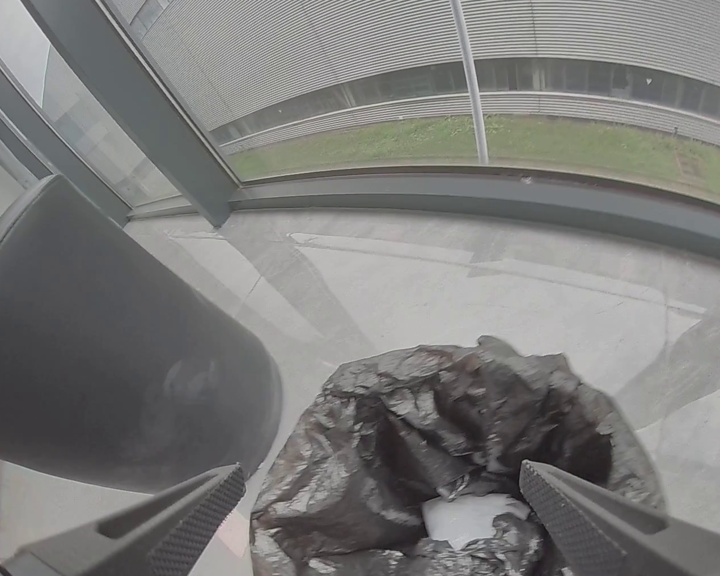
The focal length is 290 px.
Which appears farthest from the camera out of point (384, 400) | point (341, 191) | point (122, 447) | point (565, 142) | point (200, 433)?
point (341, 191)

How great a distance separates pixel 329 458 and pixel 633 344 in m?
0.420

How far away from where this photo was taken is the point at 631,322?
0.319 metres

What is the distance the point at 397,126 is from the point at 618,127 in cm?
40.5

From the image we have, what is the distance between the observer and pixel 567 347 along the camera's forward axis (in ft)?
1.123

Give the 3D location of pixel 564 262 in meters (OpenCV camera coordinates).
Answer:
(0.327, -0.047, 0.415)

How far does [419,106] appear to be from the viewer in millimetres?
506

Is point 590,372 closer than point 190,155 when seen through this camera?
Yes

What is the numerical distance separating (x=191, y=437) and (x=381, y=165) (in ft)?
2.093

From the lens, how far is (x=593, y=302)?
360 mm

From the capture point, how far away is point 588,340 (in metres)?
0.335

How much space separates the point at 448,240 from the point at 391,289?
0.141 m

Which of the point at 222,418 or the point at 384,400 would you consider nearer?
the point at 384,400

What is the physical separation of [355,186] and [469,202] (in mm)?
272

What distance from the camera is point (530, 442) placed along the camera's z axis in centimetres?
14.8

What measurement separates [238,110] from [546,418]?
88.7cm

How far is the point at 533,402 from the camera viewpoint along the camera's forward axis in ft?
0.443

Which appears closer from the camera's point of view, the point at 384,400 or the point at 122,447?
the point at 384,400

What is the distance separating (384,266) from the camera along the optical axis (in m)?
0.554

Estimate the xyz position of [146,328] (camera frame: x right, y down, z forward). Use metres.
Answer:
(-0.224, 0.037, 0.270)

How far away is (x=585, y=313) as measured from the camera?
0.357 meters

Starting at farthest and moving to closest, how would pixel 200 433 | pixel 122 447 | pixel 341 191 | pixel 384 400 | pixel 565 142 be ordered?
pixel 341 191, pixel 565 142, pixel 200 433, pixel 122 447, pixel 384 400

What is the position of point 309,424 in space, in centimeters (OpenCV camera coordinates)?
(-3.3, 8.6, 17.4)
